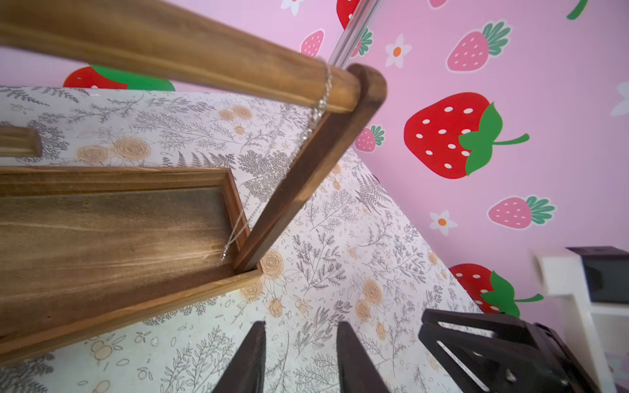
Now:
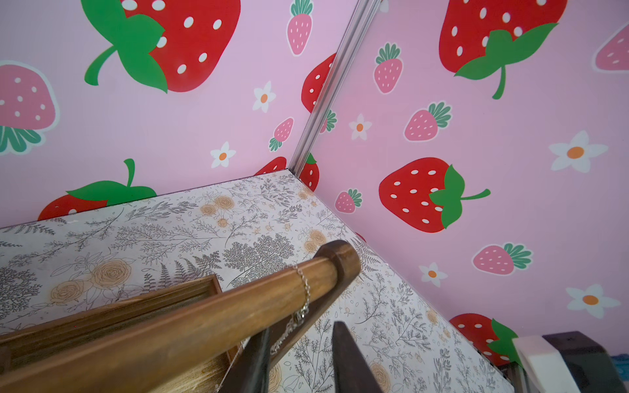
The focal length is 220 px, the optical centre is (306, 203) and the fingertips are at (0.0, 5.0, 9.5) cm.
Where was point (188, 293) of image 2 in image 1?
[203, 181]
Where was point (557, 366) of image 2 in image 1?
[572, 269]
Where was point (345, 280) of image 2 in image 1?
[366, 99]
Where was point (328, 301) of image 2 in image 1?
[344, 134]
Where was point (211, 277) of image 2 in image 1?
[226, 170]
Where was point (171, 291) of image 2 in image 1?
[187, 172]
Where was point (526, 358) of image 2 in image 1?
[538, 260]
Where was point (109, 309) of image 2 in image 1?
[131, 171]
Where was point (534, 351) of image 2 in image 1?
[550, 254]
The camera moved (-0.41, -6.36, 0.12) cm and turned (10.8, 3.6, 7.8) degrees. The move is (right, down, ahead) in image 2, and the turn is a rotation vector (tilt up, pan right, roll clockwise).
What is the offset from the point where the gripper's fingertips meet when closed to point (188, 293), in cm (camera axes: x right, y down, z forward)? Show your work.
Same point in image 1: (203, 181)
Lens distortion: small, but non-square pixels can throw off triangulation
Depth ≈ 29.2 cm
Right of the camera ≈ -15.6 cm
Down from the camera ≈ 11.2 cm
Offset = (right, down, depth) − fingertips = (-15.6, 11.2, 29.2) − (0.0, 5.0, 9.5) = (-15.6, 6.2, 19.7) cm
Would the fingertips close on that exact spot? no
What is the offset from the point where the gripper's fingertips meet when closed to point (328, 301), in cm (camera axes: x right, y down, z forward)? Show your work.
Same point in image 1: (344, 134)
Lens distortion: small, but non-square pixels can throw off triangulation
Depth ≈ 12.0 cm
Right of the camera ≈ 1.2 cm
Down from the camera ≈ 5.0 cm
Offset = (right, down, depth) − fingertips = (1.2, 5.0, 12.0) − (0.0, 5.0, 9.5) = (1.2, 0.0, 2.5) cm
Would the fingertips close on that exact spot? no
